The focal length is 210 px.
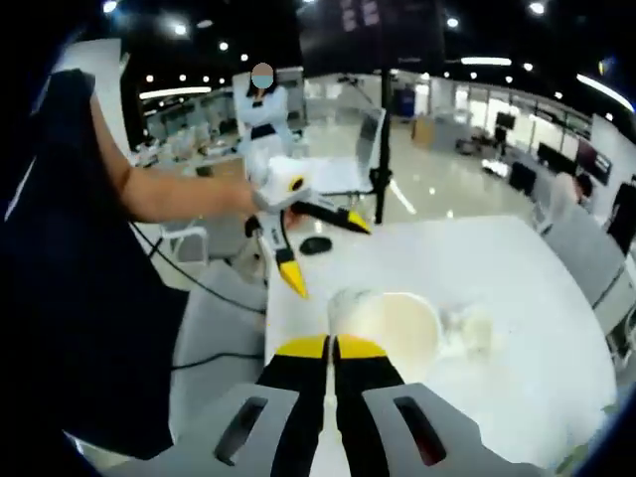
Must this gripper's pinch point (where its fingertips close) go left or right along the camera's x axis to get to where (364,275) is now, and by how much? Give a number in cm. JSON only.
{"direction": "right", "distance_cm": 8.6}

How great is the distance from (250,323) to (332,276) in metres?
0.242

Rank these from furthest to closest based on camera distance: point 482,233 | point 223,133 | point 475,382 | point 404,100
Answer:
point 223,133, point 404,100, point 482,233, point 475,382

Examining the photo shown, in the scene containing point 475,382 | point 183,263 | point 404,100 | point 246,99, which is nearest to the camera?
point 475,382

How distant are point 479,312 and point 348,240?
17.37 inches

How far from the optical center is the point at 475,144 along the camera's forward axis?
398.3 centimetres

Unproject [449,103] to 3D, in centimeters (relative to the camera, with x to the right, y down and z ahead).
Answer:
(309.5, -351.2, 382.5)

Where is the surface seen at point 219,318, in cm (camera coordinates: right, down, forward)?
(-21.1, 14.9, 35.1)

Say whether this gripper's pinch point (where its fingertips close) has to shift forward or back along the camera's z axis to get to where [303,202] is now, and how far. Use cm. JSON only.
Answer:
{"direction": "forward", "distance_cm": 19.8}

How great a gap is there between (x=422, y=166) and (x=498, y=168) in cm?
205.9

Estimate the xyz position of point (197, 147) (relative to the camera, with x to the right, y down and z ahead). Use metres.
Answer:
(-3.761, -2.722, 4.773)

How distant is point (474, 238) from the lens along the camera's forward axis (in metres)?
0.646

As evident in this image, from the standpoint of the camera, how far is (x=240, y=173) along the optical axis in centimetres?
176.6

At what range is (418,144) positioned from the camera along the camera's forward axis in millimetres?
4775

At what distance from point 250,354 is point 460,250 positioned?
26.88 inches

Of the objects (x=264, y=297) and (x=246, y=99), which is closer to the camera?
(x=264, y=297)

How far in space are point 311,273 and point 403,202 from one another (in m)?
2.449

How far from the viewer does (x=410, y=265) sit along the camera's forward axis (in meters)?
0.570

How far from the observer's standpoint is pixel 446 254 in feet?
1.951

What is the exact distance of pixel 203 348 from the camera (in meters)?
0.288

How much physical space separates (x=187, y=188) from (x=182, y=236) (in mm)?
731

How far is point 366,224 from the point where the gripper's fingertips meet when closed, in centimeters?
24.7

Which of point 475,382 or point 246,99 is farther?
point 246,99

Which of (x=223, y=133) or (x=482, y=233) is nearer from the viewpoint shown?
(x=482, y=233)

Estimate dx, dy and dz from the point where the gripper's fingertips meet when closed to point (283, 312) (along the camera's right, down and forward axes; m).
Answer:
(-0.115, 0.112, 0.344)

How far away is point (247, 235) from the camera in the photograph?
310 millimetres

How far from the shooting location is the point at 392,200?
2727 mm
